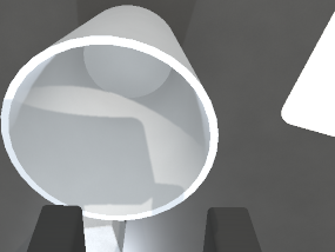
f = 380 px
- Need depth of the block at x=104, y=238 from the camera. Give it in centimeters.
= 26.7
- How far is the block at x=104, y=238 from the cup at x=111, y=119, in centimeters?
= 9.5
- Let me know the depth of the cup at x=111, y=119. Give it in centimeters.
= 22.2
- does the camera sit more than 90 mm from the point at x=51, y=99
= Yes
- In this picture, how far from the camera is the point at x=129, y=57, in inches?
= 8.9
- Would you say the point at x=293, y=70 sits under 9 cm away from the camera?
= No
